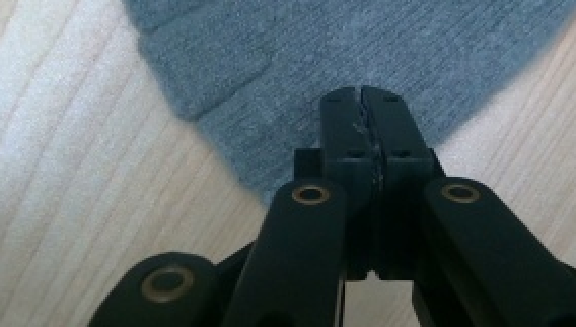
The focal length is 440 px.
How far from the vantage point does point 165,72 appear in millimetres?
116

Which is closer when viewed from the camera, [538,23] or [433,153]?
[433,153]

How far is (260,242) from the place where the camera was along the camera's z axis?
6.6 centimetres

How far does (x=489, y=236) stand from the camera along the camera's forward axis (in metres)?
0.063

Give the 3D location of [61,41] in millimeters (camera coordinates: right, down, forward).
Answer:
(-58, -31, 116)

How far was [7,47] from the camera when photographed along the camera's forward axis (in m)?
0.117

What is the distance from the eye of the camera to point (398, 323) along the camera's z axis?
0.120 m

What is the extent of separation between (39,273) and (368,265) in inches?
3.34

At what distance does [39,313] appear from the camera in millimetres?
120

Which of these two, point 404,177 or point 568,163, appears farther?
point 568,163

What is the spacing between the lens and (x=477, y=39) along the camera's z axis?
113 millimetres

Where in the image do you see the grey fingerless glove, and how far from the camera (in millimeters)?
(355, 3), 112 millimeters

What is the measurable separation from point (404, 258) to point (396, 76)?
50 millimetres

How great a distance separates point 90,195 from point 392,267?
0.079 m

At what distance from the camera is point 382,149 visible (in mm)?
84

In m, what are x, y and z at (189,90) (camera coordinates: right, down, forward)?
(-0.025, -0.019, 0.115)

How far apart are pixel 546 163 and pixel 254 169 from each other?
0.081 meters

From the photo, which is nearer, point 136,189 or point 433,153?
point 433,153
